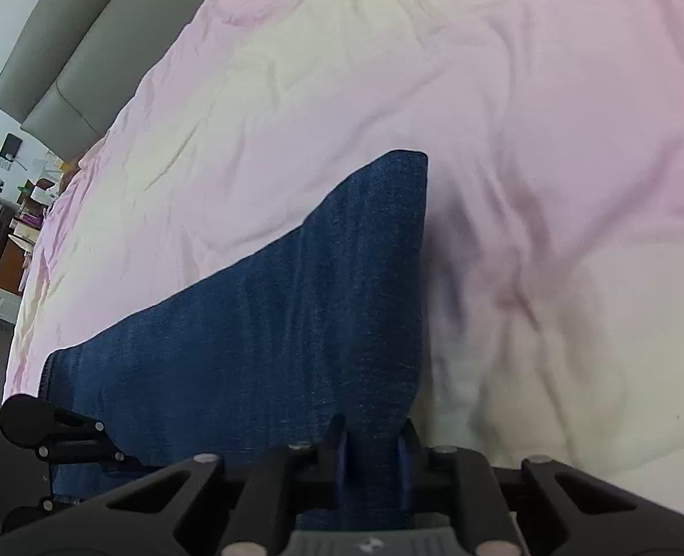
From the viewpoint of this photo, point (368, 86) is 0.336 metres away.
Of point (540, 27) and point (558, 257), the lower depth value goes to point (558, 257).
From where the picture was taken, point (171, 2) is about 0.844 metres away.
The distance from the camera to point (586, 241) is 0.176 metres.
